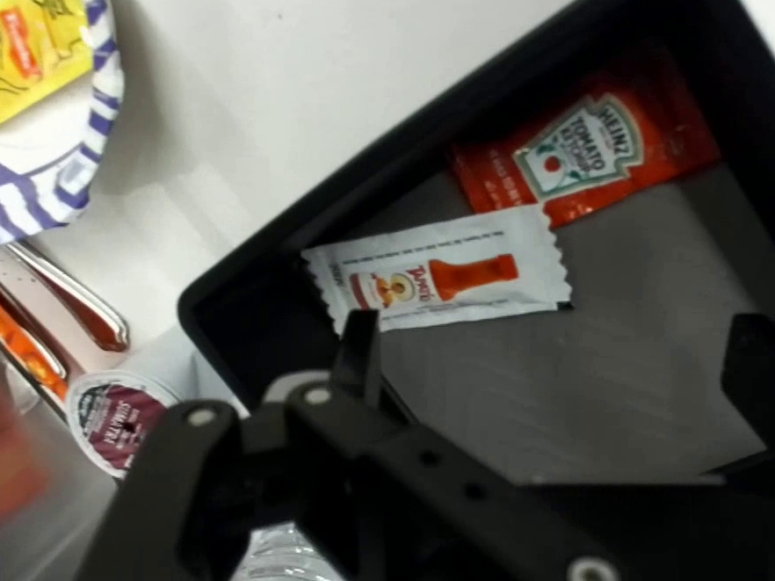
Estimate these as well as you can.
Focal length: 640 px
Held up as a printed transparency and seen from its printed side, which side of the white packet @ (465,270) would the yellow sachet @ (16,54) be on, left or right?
Left
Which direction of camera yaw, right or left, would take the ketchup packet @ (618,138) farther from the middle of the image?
Left
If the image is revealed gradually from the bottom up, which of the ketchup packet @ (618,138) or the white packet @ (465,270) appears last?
The ketchup packet
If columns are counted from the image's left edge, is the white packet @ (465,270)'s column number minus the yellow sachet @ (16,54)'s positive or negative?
Positive
